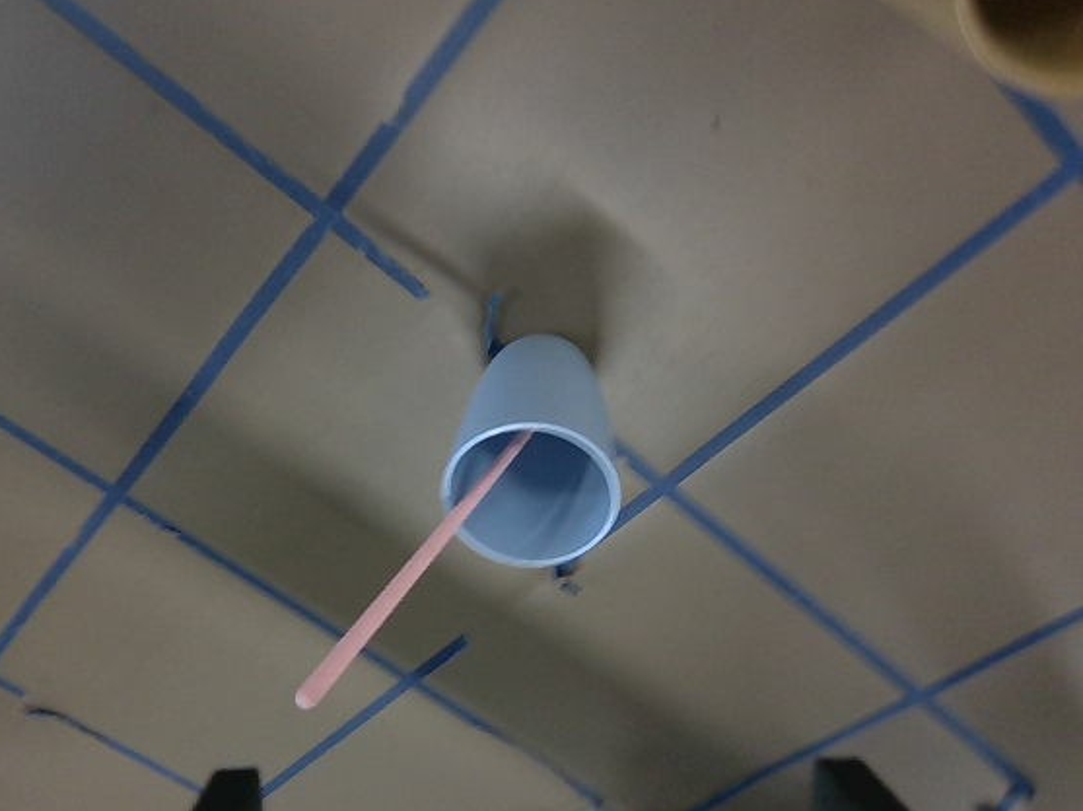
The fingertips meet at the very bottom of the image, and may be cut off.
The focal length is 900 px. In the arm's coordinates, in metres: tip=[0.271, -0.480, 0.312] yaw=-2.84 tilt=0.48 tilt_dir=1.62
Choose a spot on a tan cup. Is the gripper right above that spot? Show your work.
Tan cup: pixel (1025, 34)
Spot straight below the gripper: (572, 210)
Offset right in the image ≈ 0.147 m
Offset up in the image ≈ 0.087 m
Image right, in the arm's axes = (cos(yaw), sin(yaw)) = (cos(-2.84), sin(-2.84)) = (-0.955, -0.297)
Image up, in the arm's axes = (-sin(yaw), cos(yaw)) = (0.297, -0.955)
Move = offset right · image right + offset up · image up = 0.147 · (-0.955, -0.297) + 0.087 · (0.297, -0.955) = (-0.115, -0.127) m
Goal = tip + move = (0.271, -0.480) + (-0.115, -0.127) = (0.156, -0.607) m
Length of the move = √((-0.115)² + (-0.127)²) = 0.171 m
Lined up (within 0.02 m)? 0.171 ≥ 0.02, so no
